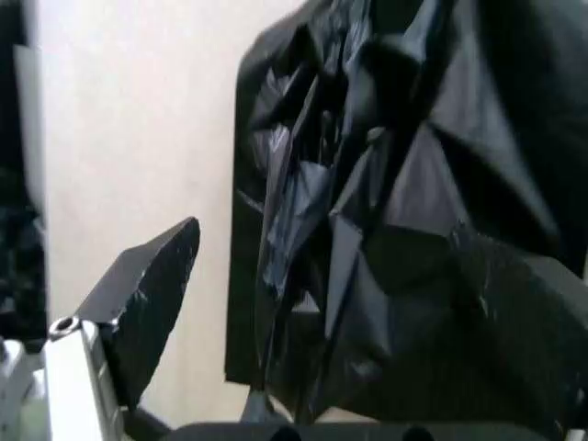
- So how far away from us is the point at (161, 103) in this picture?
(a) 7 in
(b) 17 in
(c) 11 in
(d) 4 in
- b
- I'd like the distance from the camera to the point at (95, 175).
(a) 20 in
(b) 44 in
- a
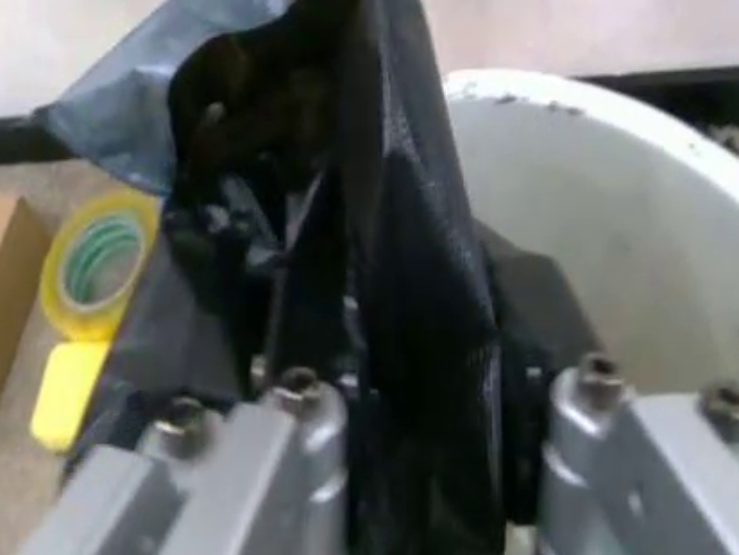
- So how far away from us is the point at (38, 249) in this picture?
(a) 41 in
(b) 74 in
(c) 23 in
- c
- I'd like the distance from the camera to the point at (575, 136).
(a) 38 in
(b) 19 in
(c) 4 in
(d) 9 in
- d
